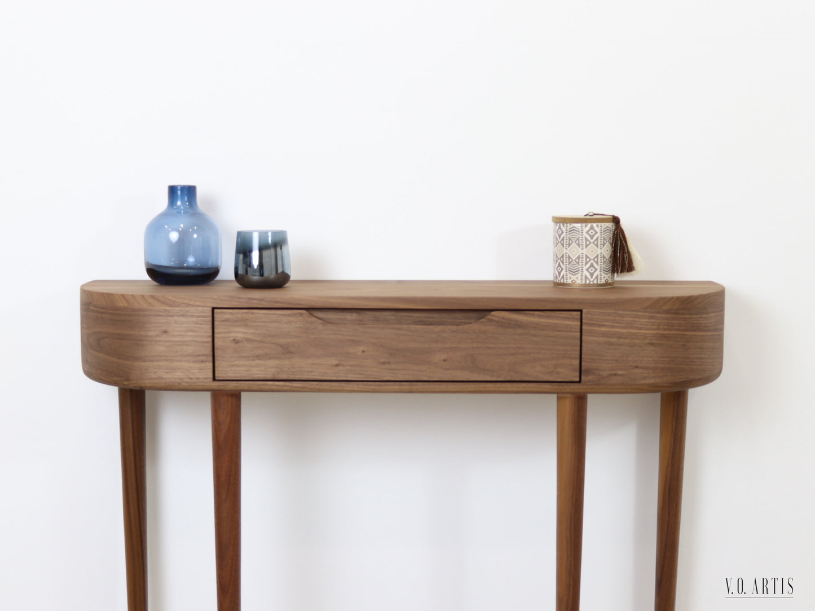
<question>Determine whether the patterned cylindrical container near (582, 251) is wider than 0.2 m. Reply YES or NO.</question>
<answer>NO.</answer>
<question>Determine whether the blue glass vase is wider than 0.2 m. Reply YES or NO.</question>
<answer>NO.</answer>
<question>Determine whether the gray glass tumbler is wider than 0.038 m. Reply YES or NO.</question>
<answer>YES.</answer>
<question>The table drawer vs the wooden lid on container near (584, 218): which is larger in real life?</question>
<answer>The table drawer.</answer>
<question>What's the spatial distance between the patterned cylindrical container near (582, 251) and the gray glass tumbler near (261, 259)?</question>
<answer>Approx. 0.50 m.</answer>
